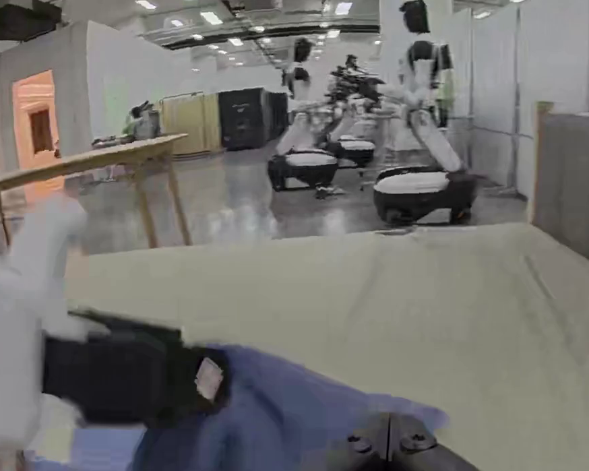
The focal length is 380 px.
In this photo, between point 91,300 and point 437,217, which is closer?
point 91,300

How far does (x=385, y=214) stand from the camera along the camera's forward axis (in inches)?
99.58

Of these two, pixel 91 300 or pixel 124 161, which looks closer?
pixel 91 300

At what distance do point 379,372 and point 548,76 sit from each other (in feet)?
9.258

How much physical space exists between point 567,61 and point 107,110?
7.366 metres

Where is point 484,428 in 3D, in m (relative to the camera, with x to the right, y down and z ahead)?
(0.205, 0.220, 0.357)

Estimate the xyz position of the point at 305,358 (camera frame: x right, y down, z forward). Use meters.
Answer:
(0.012, 0.181, 0.550)

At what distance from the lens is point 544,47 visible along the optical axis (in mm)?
2225

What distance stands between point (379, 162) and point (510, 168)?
2036mm

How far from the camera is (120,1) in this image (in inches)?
280.41

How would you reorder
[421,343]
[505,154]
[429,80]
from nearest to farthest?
[421,343] < [429,80] < [505,154]

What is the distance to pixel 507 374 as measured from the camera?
428mm

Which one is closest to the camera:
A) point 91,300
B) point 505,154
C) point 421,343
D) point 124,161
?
point 421,343

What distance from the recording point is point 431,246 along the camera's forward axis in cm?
91.9

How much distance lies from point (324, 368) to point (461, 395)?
0.637 feet

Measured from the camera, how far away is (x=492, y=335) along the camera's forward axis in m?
0.520

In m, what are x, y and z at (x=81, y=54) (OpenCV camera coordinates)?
(-4.041, -3.227, 5.962)

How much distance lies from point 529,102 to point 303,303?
289.0 centimetres

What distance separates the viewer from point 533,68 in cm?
243.0

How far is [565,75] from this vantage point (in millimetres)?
2038

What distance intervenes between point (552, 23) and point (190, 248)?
9.242ft

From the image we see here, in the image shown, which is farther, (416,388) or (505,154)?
(505,154)

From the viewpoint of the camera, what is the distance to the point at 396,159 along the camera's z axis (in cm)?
474.5
